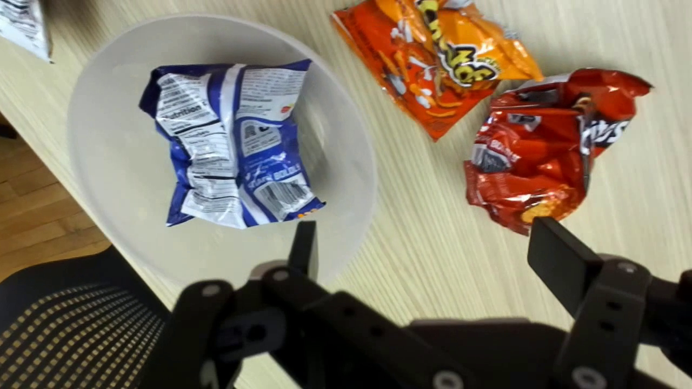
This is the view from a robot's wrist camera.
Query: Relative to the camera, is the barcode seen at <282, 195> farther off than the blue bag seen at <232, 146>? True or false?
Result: true
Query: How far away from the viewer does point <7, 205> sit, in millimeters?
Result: about 1319 millimeters
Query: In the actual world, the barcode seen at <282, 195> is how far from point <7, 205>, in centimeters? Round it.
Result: about 149 centimeters
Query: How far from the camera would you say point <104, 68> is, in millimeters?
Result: about 242 millimeters
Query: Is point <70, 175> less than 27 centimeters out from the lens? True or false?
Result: false
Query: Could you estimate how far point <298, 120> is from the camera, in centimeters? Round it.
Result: about 32 centimeters
